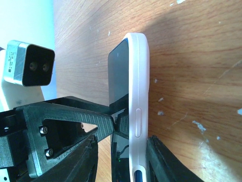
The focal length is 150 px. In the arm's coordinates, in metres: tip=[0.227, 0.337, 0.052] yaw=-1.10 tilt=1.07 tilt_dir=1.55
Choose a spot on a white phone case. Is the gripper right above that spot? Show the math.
White phone case: pixel (139, 76)
Where the gripper would land: (167, 129)
Offset right in the picture ≈ 0.012 m (measured in the arm's xy plane; from this camera angle, the point appears left of the landing spot)
Offset up in the picture ≈ 0.042 m
Picture right, in the arm's axes = (cos(yaw), sin(yaw)) = (cos(-1.10), sin(-1.10)) = (0.454, -0.891)
Picture up, in the arm's axes = (-sin(yaw), cos(yaw)) = (0.891, 0.454)
Move = offset right × picture right + offset up × picture up = 0.012 × (0.454, -0.891) + 0.042 × (0.891, 0.454) = (0.043, 0.008) m
Goal = tip + move = (0.227, 0.337) + (0.043, 0.008) = (0.270, 0.345) m
Length of the move = √(0.043² + 0.008²) = 0.044 m
Lined up (within 0.02 m)? 0.044 ≥ 0.02, so no
